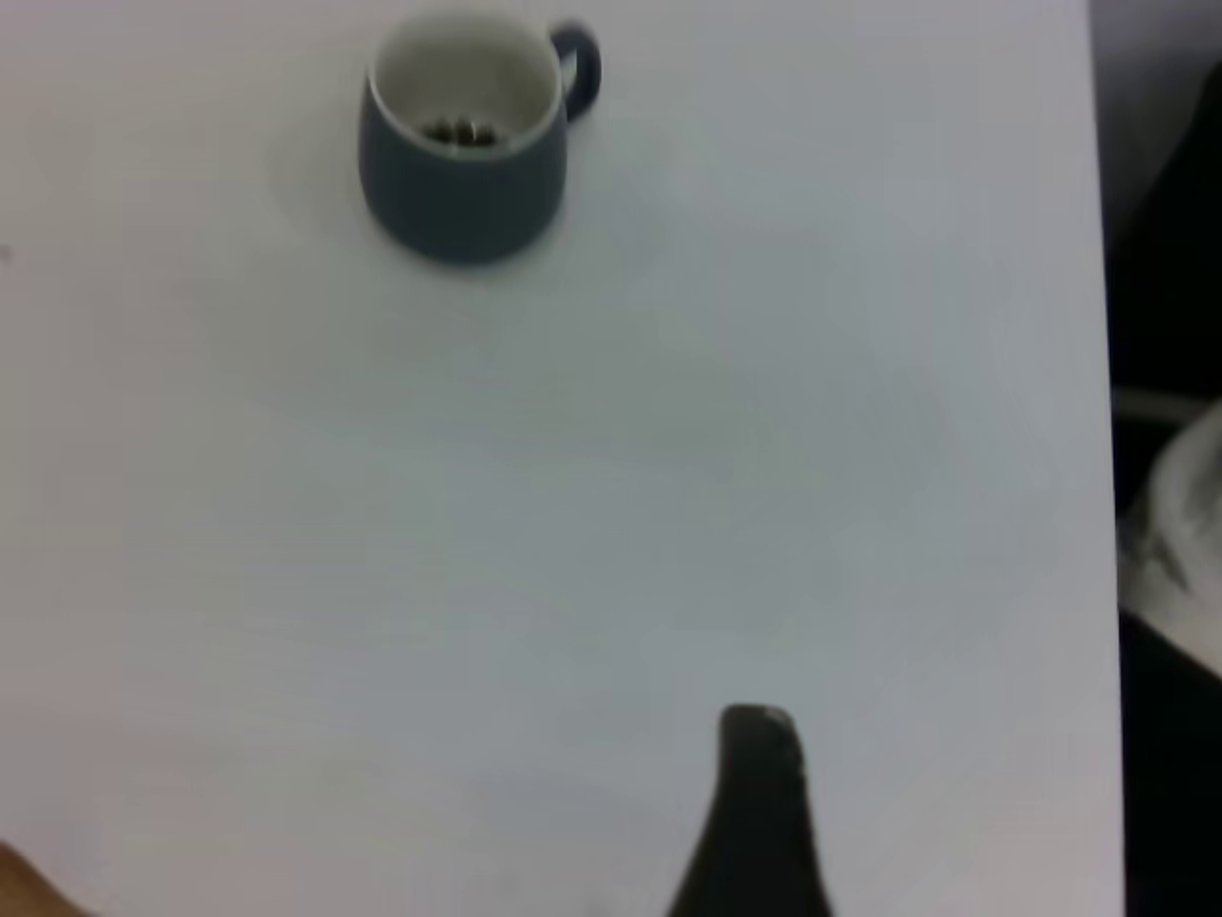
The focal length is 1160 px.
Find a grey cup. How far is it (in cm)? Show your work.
Position in the image: (468, 109)
Endpoints: (361, 122), (566, 151)
Apparent size = sqrt((566 - 361)**2 + (151 - 122)**2) = 207 px
Real size ~ 9.0 cm
Distance from the camera = focal length * real size / apparent size = 1160 * 9.0 / 207 = 50.4 cm
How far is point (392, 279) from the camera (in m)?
0.549
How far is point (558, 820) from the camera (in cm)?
46.4
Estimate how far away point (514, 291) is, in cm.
55.5
